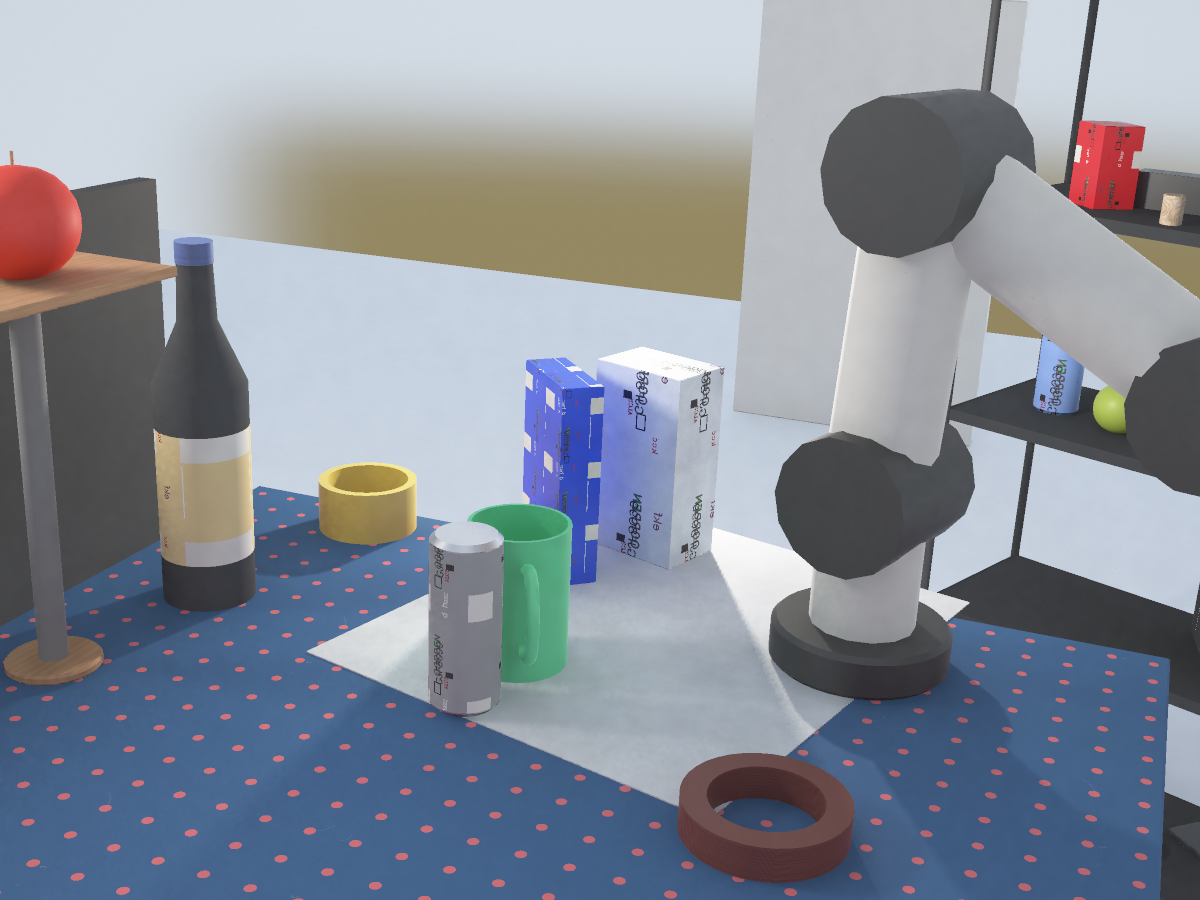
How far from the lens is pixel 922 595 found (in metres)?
1.30

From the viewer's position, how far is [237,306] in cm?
538.4

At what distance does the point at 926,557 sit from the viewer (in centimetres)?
230.9

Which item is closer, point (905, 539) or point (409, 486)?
point (905, 539)

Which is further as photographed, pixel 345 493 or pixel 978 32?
pixel 978 32

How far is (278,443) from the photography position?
3953 mm

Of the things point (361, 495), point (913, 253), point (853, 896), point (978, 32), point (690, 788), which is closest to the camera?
point (853, 896)

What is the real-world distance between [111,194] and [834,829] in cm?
90.9

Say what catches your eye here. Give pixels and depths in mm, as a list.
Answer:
- bottle (202, 449): 1164 mm

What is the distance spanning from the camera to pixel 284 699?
1.08m

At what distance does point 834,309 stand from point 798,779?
334.4 centimetres

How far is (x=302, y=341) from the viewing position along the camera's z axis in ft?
16.26

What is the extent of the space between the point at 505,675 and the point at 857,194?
0.44 m

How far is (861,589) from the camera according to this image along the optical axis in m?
1.11

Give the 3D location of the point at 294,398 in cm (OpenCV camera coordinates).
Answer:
(-90.4, -15.2, 434.3)

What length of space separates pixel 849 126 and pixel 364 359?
153.04 inches

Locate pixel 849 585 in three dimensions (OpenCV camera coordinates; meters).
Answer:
(0.189, 0.103, 1.113)

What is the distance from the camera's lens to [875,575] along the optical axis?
1105mm
